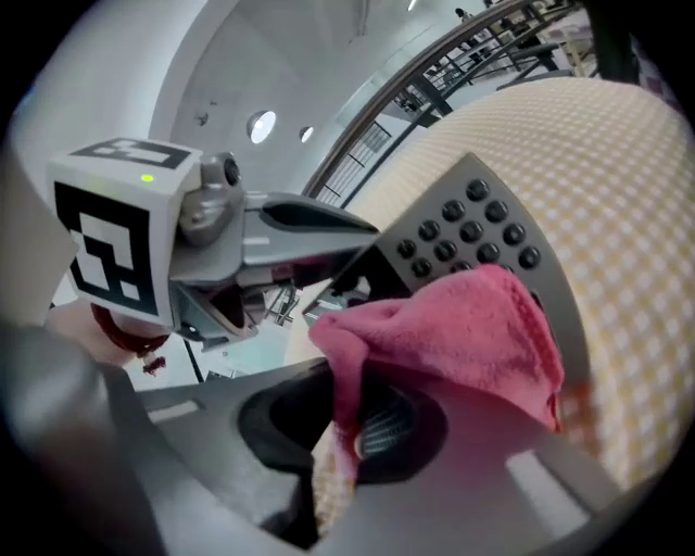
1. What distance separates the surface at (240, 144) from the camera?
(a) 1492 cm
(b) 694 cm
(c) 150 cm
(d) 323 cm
(d) 323 cm
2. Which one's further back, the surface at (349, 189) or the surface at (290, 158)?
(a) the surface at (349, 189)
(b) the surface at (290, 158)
(a) the surface at (349, 189)
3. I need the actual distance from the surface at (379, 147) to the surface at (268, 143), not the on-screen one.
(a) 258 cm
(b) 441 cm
(b) 441 cm
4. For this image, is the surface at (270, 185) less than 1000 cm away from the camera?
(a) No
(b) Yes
(b) Yes
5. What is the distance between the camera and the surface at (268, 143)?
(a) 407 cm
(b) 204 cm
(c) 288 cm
(a) 407 cm
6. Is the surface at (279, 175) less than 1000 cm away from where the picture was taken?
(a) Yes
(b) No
(a) Yes
